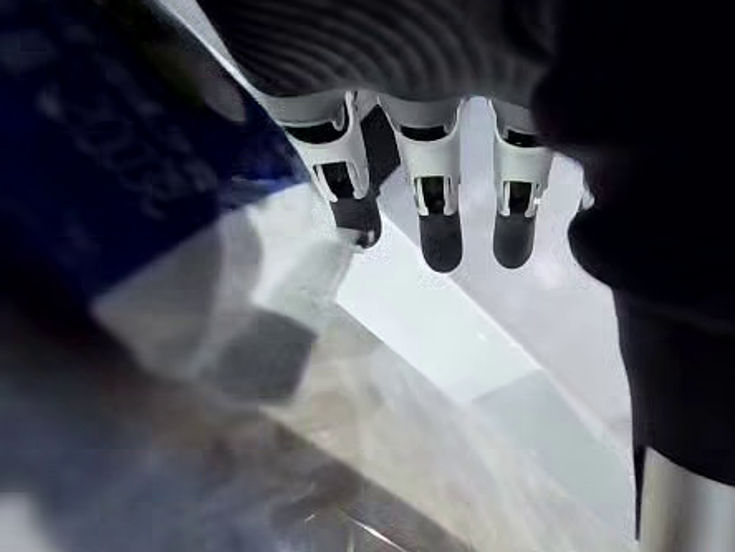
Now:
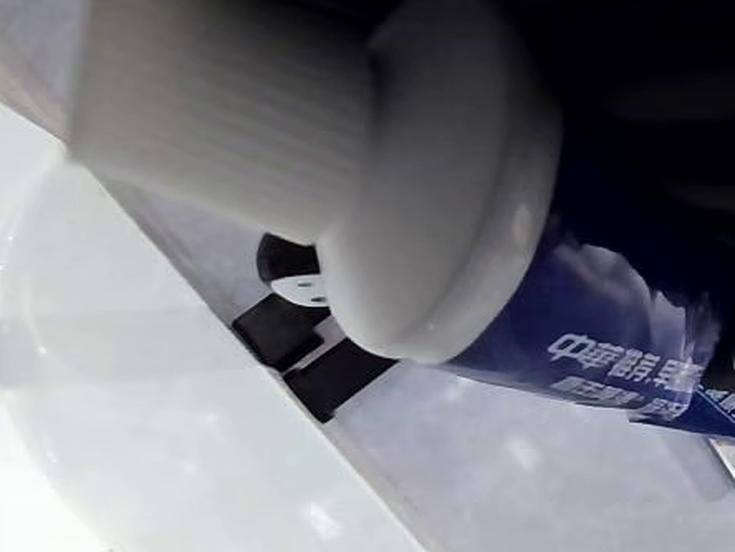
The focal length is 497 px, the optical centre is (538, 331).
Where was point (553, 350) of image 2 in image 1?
moved
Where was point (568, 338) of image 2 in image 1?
moved
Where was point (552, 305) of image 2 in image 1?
moved
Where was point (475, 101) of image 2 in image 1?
moved
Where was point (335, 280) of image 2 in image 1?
moved
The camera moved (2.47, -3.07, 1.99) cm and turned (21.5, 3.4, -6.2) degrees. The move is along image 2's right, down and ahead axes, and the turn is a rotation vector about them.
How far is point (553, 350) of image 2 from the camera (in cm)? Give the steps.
In image 1: it moved, so can't triangulate
Estimated depth ≈ 7.9 cm
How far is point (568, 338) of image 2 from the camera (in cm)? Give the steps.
In image 1: it moved, so can't triangulate
Estimated depth ≈ 7.8 cm
